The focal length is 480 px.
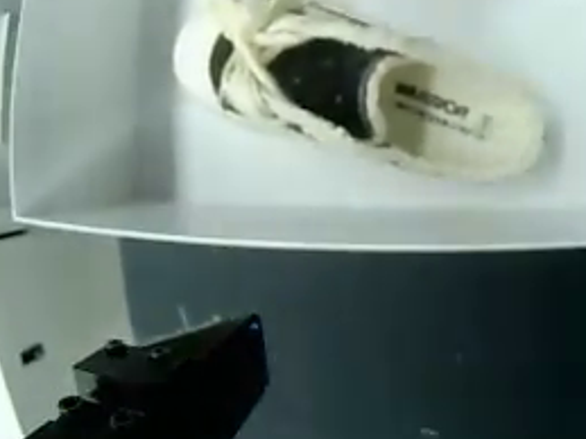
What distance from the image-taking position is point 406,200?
33.3 centimetres

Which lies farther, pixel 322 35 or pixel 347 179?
pixel 347 179

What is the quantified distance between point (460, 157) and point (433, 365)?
0.17m

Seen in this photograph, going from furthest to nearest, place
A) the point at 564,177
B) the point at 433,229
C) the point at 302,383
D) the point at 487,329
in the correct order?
the point at 302,383
the point at 487,329
the point at 564,177
the point at 433,229

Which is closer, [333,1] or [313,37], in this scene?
[313,37]

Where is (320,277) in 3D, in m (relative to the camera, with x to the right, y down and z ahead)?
(0.020, 0.044, 0.363)

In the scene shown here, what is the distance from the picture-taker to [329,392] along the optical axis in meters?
0.38

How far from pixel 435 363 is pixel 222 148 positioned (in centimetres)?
23.2

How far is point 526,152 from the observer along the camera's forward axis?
0.897 feet

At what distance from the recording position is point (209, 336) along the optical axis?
0.10 meters

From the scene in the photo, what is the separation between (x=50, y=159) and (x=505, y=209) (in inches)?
12.64

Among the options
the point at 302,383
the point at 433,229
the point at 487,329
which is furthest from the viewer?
the point at 302,383

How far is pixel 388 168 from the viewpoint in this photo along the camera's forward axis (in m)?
0.33

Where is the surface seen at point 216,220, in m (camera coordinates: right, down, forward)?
(-0.049, 0.001, 0.302)

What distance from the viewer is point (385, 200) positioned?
337mm

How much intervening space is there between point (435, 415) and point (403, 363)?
5.5 centimetres

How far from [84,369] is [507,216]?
26.7 cm

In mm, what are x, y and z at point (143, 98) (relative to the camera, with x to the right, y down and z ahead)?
(-129, -95, 381)

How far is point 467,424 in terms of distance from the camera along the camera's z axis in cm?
35.0

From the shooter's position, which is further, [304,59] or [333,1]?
[333,1]

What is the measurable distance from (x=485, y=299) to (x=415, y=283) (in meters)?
0.05

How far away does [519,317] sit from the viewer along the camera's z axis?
1.069ft

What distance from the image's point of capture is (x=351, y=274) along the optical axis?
1.167 feet
